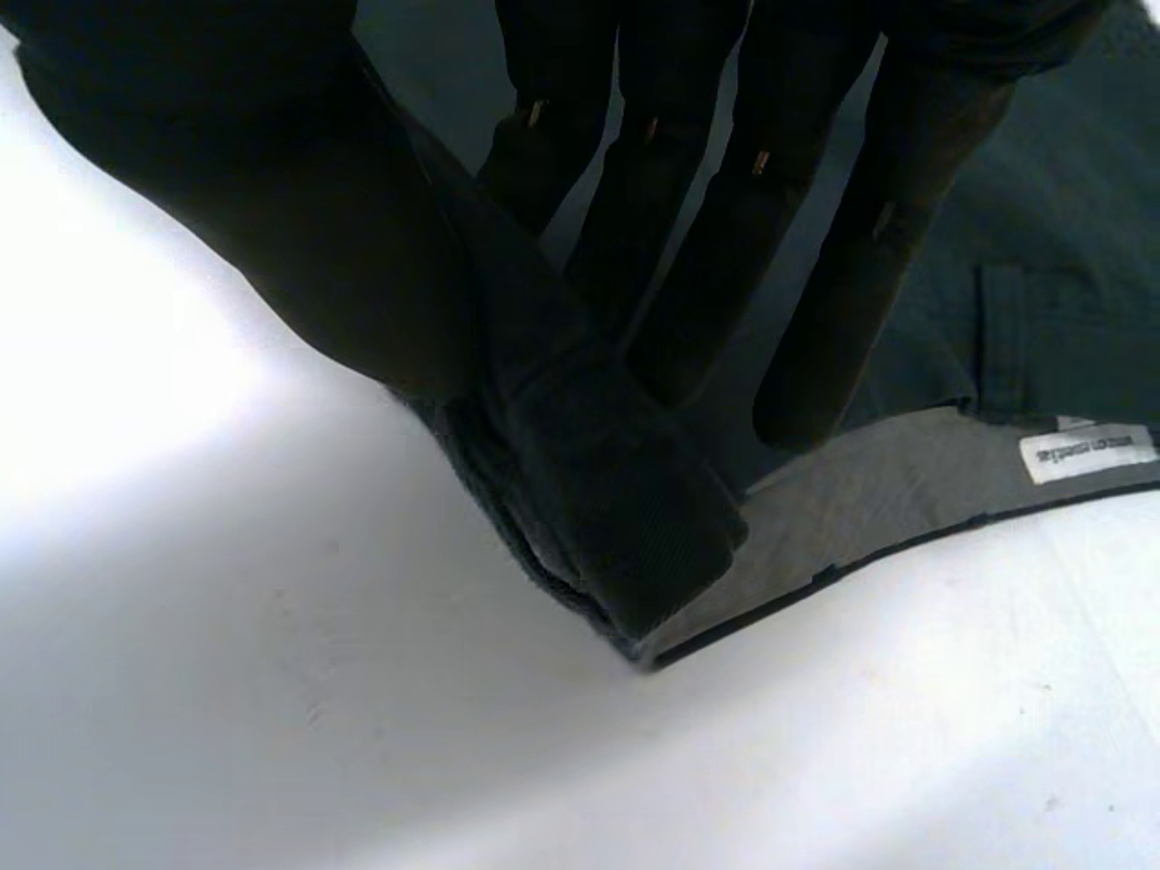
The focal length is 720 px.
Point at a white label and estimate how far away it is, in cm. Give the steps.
Location: (1084, 452)
Edges: (1084, 429), (1093, 471)
Span in pixels = √((1093 − 1084)² + (471 − 429)²) = 43 px
Real span ≈ 1.7 cm
Distance from the camera = focal length × real span / span in pixels = 720 × 1.7 / 43 = 28.5 cm
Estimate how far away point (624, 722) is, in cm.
17.8
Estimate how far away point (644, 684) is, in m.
0.182
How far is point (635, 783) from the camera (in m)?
0.174
